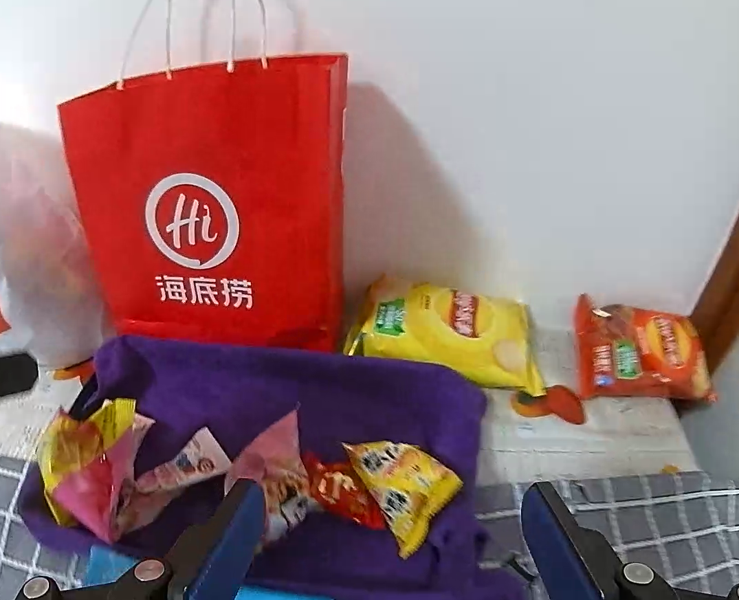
Q: Calculate the distance from the spot at <93, 214> to the spot at <97, 539>.
A: 21.9 in
B: 10.1 in
C: 14.9 in
A: B
Q: What distance separates the spot at <395, 114> from the camera?
A: 14.1 in
B: 7.1 in
C: 3.6 in
A: A
Q: Give me the range from the camera to the spot at <93, 214>.
A: 18.7 in
B: 7.7 in
C: 12.0 in
D: 4.9 in
A: C
